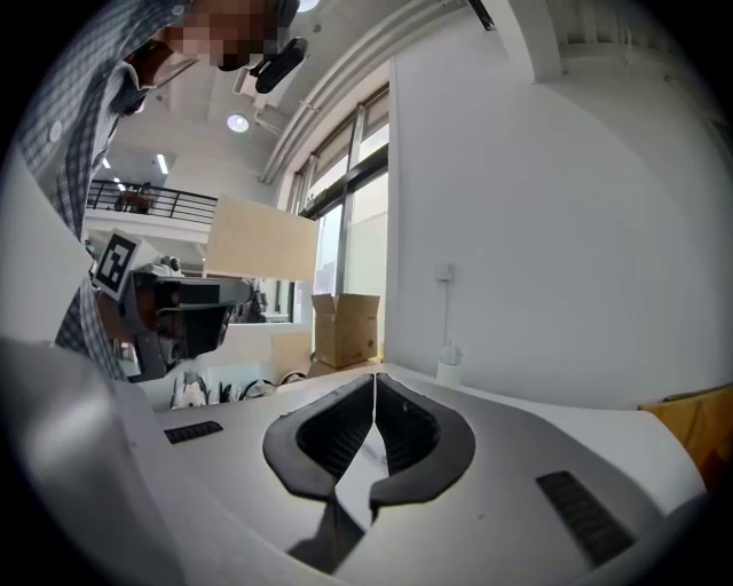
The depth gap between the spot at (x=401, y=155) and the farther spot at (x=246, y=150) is 2.51 meters.
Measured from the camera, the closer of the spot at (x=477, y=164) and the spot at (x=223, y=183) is the spot at (x=477, y=164).
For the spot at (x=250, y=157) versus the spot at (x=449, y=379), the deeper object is the spot at (x=250, y=157).
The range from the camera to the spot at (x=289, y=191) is 3.86 meters.
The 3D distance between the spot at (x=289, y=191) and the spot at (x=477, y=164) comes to 4.55 meters.
